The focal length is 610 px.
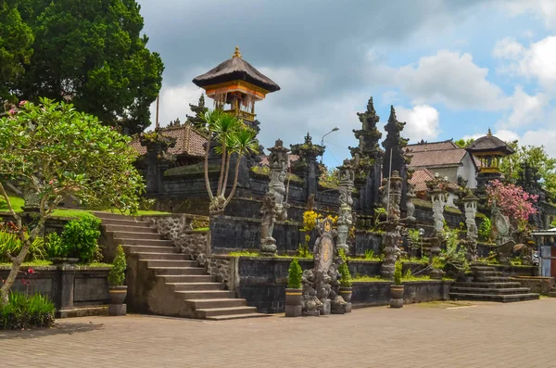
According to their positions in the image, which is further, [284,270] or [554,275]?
[554,275]

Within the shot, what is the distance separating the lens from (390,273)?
23562mm

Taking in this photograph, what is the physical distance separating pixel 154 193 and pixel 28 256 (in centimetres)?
1103

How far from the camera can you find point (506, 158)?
58.3 metres

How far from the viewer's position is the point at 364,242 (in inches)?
961

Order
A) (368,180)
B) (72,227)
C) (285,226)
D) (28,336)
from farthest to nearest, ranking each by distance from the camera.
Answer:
(368,180) > (285,226) > (72,227) > (28,336)

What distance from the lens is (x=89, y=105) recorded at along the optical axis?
28.8 metres

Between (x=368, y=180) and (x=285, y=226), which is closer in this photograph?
(x=285, y=226)

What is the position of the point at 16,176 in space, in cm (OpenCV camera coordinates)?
(-577, -16, 1352)

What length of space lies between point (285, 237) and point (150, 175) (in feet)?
28.8

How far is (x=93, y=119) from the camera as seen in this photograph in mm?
13500

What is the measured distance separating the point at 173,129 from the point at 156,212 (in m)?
12.6

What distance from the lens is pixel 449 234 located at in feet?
93.6

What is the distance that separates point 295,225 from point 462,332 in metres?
7.58

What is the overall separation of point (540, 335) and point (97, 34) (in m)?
22.6

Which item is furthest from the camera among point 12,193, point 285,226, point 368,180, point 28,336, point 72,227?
point 368,180

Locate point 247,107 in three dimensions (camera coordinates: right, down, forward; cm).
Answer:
(-141, -360, 2873)

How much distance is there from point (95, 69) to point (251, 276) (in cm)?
1529

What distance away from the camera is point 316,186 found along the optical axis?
28.9 metres

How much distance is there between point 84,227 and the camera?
16453 millimetres

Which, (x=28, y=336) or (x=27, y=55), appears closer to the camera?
(x=28, y=336)

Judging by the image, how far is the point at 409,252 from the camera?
28328 millimetres

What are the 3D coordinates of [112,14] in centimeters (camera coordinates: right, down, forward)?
(-800, -820, 2966)
